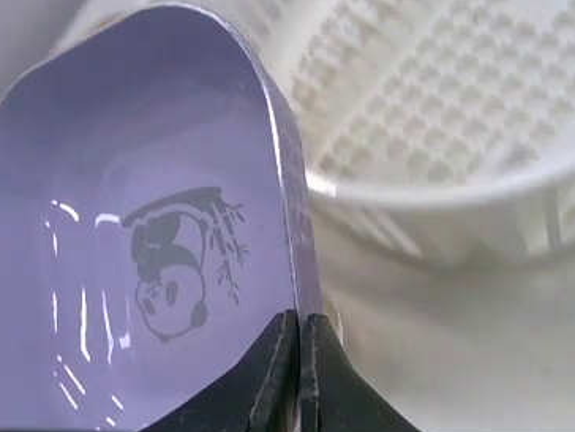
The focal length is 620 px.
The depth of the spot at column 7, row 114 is 22.6 centimetres.
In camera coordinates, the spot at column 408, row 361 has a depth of 41.7 centimetres.
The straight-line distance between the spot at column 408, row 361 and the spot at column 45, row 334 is 25.9 centimetres.
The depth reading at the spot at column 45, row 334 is 23.2 centimetres.
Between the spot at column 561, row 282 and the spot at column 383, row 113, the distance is 19.9 centimetres.
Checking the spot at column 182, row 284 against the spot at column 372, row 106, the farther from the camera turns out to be the spot at column 372, row 106.
